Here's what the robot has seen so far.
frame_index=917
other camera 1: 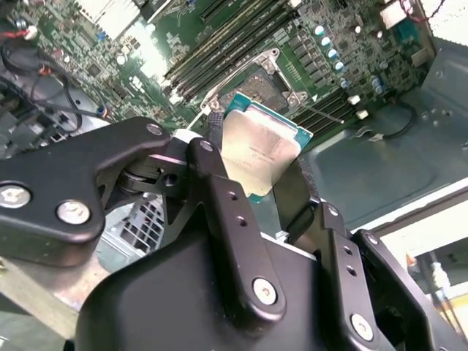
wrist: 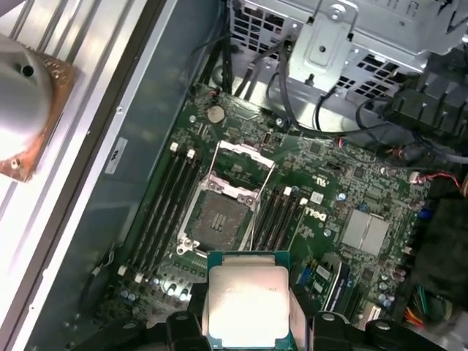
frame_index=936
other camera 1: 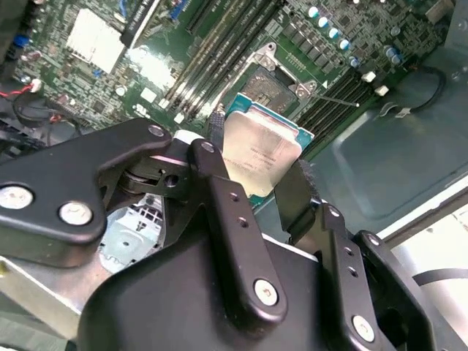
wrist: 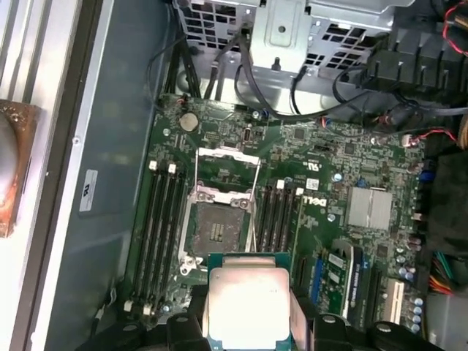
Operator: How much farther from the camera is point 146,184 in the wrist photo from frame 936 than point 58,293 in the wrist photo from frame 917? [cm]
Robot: 10.9 centimetres
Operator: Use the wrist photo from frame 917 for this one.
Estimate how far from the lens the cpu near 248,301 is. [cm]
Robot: 15.1 centimetres
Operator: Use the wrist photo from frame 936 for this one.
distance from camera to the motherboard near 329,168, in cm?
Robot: 32.1 centimetres
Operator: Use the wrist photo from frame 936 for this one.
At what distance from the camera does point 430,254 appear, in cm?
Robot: 29.7 centimetres
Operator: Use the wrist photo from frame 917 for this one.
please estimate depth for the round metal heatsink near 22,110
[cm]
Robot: 31.6 centimetres
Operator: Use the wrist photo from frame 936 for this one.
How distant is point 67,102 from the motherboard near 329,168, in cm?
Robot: 25.7 centimetres
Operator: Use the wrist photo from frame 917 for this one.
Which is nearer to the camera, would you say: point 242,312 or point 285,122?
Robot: point 242,312
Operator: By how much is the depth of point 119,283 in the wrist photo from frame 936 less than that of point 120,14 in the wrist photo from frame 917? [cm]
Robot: 6.5 centimetres
